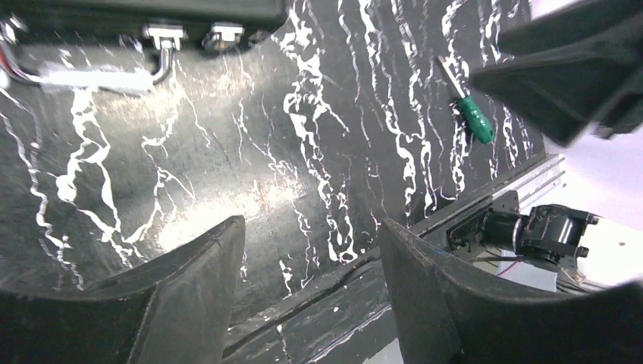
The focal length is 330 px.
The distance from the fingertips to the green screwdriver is 448 millimetres.
